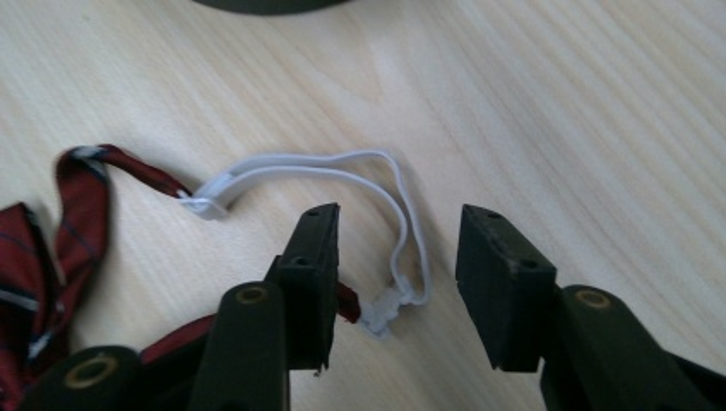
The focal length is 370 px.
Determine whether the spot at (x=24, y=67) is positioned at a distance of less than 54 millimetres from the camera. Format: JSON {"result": false}
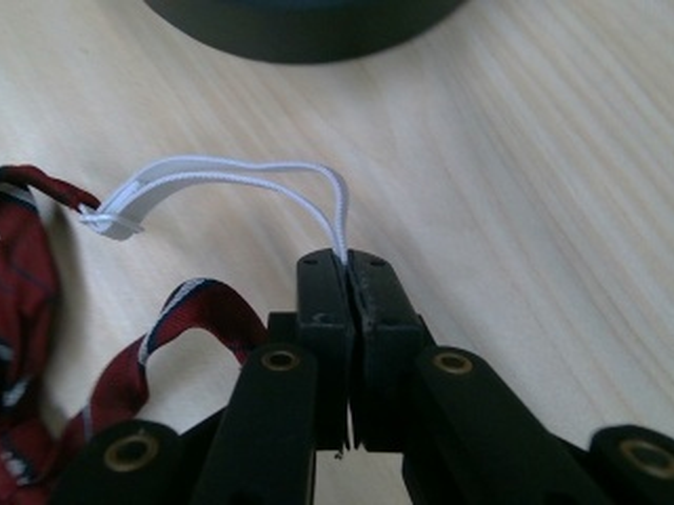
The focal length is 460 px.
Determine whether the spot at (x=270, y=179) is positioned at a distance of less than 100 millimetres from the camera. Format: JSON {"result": false}
